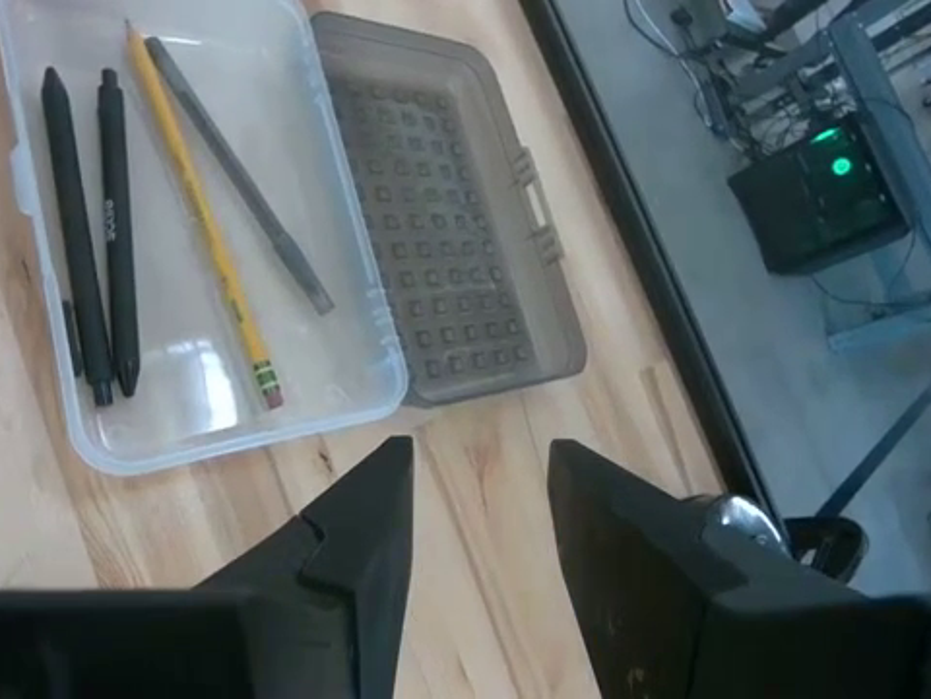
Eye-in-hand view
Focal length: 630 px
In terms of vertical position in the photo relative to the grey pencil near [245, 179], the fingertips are further down.
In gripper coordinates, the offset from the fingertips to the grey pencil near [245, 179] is 3.7in to the left, 1.1in up and 8.2in forward.
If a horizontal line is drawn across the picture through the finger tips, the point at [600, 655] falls below it.
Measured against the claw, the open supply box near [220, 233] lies left.
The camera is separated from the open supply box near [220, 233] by 11.0in.
